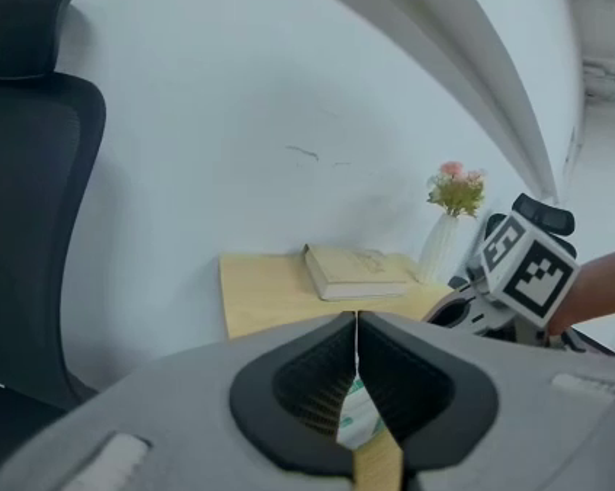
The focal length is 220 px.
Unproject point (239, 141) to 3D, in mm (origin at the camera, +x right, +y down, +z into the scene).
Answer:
(-140, -195, 400)

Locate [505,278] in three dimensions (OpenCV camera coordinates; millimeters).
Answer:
(151, 33, 130)

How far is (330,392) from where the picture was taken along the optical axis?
3.47 inches

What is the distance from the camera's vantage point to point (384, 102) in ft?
1.480

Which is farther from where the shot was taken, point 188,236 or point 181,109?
point 188,236

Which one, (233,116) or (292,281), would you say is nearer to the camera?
(233,116)

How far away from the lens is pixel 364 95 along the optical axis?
426 mm

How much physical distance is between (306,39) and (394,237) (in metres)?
0.619

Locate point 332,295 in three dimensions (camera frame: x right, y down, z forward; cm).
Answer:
(4.7, 10.1, 44.2)

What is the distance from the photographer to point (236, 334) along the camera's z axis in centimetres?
32.2

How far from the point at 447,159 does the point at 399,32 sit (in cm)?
45.7

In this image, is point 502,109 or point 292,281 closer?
point 292,281

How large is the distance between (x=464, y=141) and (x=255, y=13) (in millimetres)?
791

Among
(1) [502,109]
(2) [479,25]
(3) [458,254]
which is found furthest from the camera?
(3) [458,254]

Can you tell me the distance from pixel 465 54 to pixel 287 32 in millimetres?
610

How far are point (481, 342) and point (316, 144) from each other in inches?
18.65

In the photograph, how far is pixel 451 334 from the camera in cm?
7.0

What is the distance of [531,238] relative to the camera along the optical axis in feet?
0.384

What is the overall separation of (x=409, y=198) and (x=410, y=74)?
0.380 m

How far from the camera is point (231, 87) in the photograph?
0.343 meters

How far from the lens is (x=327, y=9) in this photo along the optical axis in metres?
0.299

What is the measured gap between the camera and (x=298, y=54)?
341 mm

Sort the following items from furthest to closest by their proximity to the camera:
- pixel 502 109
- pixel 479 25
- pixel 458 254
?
pixel 458 254, pixel 502 109, pixel 479 25
